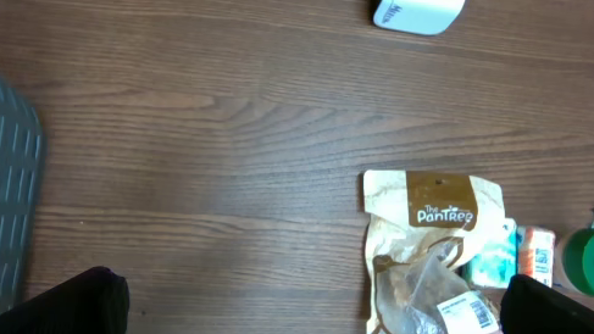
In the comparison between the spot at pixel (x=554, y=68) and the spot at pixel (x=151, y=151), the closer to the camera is the spot at pixel (x=151, y=151).
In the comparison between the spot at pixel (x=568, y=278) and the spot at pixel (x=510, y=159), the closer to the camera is the spot at pixel (x=568, y=278).
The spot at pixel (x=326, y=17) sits 17.8 inches from the camera.
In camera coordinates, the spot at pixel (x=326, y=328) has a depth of 16.2 inches.
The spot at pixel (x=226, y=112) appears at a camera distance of 16.6 inches.
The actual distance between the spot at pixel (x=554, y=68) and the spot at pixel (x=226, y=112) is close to 16.4 inches.
